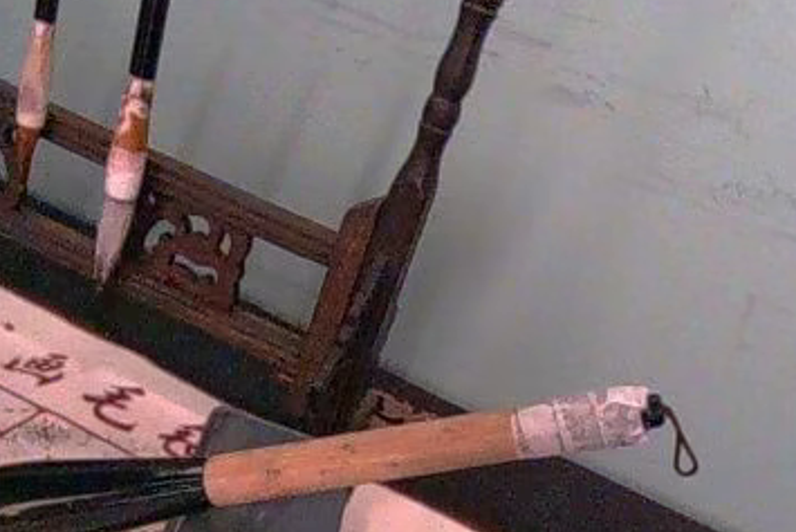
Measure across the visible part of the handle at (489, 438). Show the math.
Real size ≈ 11.5 cm
Edges: (204, 487), (651, 411)
Size in pixels = √((651 − 204)² + (487 − 411)²) = 453 px
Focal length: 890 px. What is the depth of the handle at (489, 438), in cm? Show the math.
Distance = focal length × real size ÷ size in pixels = 890 × 11.5 ÷ 453 = 22.6 cm
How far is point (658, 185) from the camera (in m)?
0.40
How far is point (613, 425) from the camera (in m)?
0.21
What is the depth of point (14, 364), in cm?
35.9
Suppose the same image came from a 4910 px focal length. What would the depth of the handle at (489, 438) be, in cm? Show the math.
Distance = focal length × real size ÷ size in pixels = 4910 × 11.5 ÷ 453 = 124.6 cm
